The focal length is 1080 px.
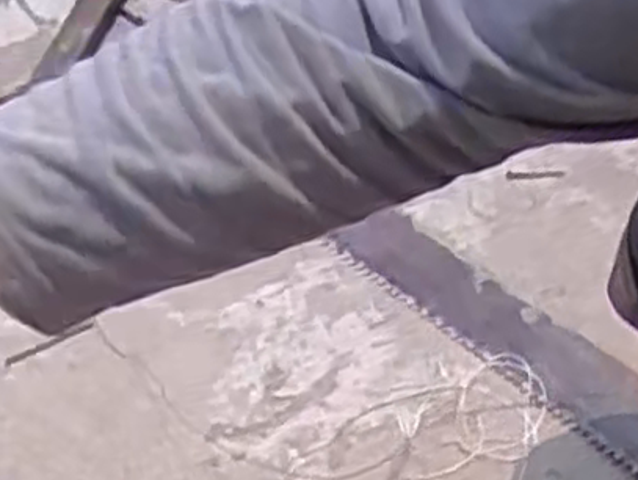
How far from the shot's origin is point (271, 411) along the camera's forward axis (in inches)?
34.90

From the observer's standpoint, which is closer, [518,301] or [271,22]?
[271,22]

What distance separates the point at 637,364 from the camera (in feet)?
2.916

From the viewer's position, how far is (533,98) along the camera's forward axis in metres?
0.343

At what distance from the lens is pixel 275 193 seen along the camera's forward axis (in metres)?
0.385

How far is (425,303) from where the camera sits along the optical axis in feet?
3.035

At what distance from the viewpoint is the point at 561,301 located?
3.028 ft

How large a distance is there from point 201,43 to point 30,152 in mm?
67

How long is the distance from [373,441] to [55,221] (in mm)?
534

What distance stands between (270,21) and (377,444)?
552 millimetres

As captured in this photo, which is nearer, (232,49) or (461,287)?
(232,49)

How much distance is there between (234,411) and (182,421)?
0.041 m

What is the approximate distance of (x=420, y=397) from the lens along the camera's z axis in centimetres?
88.0

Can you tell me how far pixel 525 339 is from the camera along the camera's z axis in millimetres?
907

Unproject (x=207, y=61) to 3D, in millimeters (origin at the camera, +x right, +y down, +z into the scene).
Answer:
(-38, -60, 364)

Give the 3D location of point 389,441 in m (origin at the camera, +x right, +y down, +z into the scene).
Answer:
(0.055, 0.155, 0.860)

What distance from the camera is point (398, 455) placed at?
85.1cm

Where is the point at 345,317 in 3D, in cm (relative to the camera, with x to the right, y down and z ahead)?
(2.3, 6.4, 91.8)

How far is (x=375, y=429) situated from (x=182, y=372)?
0.528 ft

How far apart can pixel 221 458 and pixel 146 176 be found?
518 mm
